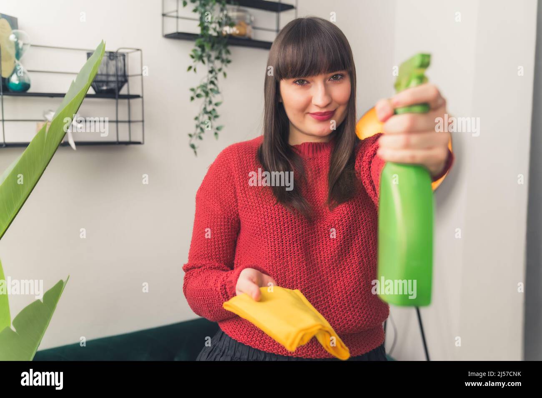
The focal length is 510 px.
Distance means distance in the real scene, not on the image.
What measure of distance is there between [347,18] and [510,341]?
1.34 metres

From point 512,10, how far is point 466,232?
0.72 metres

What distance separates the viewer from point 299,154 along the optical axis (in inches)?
39.4

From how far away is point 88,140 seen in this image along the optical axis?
1531 mm

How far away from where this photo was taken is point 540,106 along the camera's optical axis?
1637mm

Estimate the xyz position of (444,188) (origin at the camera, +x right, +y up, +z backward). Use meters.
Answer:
(0.61, 0.04, -1.77)

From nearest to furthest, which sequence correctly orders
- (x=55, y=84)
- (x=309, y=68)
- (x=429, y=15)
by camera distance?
(x=309, y=68), (x=55, y=84), (x=429, y=15)

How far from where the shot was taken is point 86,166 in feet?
5.03

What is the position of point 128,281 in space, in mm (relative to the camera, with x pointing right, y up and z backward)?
(-472, -273, -1682)

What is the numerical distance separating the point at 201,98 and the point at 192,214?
406 mm

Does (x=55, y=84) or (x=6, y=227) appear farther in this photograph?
(x=55, y=84)

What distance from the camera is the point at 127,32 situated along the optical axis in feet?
5.16

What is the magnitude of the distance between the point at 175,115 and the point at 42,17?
0.48m

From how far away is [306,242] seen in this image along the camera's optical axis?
0.94 metres

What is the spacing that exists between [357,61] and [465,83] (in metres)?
0.51

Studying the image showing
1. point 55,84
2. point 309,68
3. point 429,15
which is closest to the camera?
point 309,68

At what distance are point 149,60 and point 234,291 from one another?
103cm

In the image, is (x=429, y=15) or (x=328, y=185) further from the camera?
(x=429, y=15)

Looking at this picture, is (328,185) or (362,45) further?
(362,45)

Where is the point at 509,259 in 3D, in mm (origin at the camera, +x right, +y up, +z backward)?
(797, -204, -1699)

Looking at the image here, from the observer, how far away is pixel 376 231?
0.95 m

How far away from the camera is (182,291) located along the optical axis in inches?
71.5

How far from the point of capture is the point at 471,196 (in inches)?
66.0
